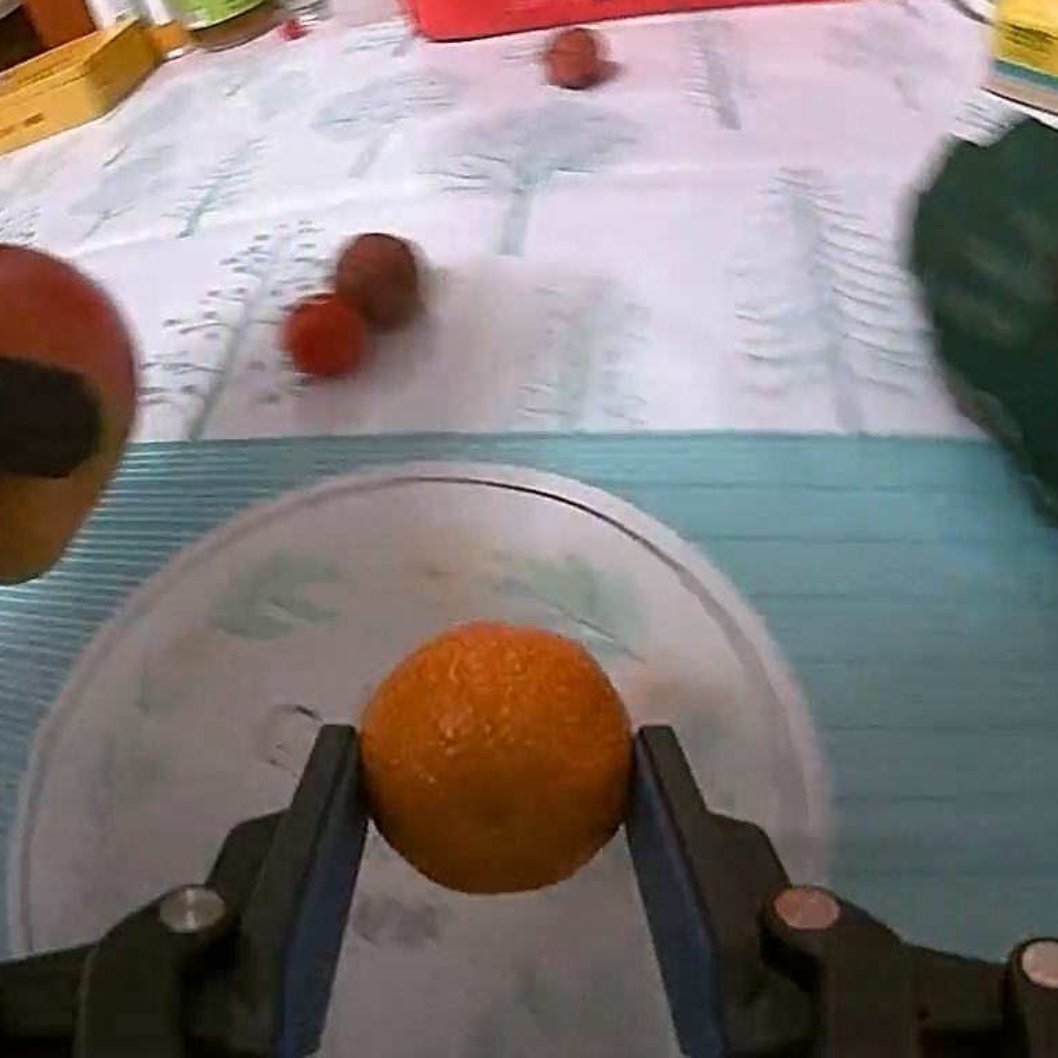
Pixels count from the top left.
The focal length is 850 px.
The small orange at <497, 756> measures 0.037m across.
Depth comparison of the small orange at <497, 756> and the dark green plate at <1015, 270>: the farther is the dark green plate.
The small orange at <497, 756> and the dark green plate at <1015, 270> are 0.240m apart.
